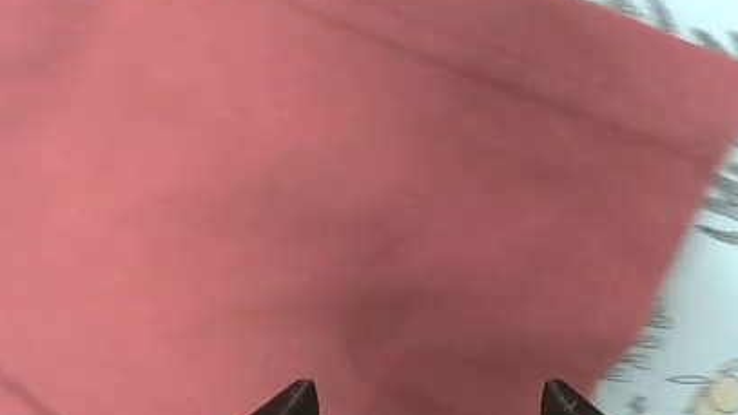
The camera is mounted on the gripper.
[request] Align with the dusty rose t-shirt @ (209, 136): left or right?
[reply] left
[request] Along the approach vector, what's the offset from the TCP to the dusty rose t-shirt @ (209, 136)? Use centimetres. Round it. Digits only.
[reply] 5
